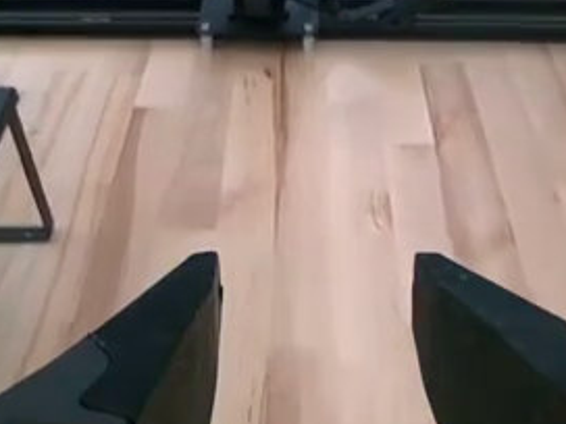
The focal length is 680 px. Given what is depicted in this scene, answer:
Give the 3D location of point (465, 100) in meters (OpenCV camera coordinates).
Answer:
(0.173, -0.107, 0.644)

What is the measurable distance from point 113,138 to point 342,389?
31.0 cm

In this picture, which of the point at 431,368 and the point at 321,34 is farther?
the point at 321,34

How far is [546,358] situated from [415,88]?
0.609 meters

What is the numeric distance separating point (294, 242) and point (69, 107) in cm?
26.9

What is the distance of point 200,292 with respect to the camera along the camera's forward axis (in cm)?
8.9

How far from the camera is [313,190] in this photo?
0.561 m

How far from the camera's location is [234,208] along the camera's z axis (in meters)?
0.545

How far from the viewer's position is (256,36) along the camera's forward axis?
0.695m

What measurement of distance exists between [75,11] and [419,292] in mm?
709

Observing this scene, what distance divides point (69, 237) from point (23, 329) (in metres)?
0.084

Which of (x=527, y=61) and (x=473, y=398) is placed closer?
(x=473, y=398)

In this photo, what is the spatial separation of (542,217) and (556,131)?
0.367 feet

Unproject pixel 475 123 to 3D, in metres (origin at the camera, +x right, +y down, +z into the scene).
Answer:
(0.177, -0.082, 0.622)

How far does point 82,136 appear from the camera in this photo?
60.3 centimetres

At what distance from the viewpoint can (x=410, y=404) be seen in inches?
17.13

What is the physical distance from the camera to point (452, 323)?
9.0 centimetres

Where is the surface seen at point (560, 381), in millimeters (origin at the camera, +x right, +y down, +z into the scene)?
(27, 16, 67)

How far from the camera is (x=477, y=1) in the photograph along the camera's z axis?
73.6 centimetres

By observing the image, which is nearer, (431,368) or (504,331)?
(504,331)

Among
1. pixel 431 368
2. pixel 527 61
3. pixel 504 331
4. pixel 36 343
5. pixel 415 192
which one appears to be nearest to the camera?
pixel 504 331

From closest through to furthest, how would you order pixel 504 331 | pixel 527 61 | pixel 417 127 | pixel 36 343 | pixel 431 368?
pixel 504 331 → pixel 431 368 → pixel 36 343 → pixel 417 127 → pixel 527 61

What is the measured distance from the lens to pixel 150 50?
2.287ft
